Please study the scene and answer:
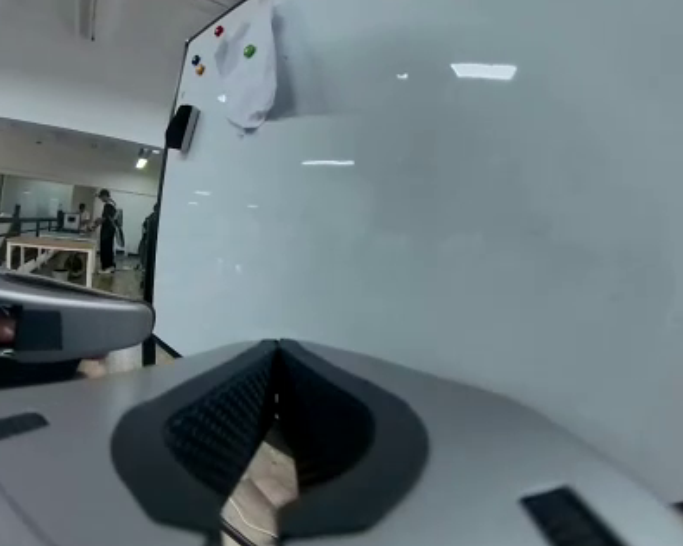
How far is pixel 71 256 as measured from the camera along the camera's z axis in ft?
8.127

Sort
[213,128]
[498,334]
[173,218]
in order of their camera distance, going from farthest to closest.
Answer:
[173,218]
[213,128]
[498,334]

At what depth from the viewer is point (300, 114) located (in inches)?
14.03

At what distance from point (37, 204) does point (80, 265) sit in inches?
72.57

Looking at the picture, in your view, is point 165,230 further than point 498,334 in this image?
Yes

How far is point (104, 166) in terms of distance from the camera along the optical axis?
3.154 meters

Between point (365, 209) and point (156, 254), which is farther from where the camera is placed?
point (156, 254)

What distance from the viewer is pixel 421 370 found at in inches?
12.34

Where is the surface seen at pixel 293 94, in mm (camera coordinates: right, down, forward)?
(-69, -292, 358)

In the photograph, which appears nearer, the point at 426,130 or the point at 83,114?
the point at 426,130

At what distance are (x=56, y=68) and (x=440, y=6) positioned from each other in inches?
140.41

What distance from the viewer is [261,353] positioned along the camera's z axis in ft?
0.337

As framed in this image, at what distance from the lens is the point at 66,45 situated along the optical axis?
1.069 meters

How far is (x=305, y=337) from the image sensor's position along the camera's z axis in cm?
38.0

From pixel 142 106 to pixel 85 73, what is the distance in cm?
78.2

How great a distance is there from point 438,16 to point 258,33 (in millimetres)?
362

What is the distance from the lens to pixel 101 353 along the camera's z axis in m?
0.099

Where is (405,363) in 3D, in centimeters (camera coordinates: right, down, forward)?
(7.7, 10.9, 32.2)

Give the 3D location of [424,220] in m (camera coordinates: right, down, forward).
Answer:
(0.096, -0.058, 0.299)

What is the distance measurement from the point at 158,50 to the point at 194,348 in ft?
10.961

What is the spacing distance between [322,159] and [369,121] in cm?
8.4

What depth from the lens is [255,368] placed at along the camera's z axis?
9.7 cm

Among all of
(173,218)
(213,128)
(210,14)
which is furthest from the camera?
(210,14)
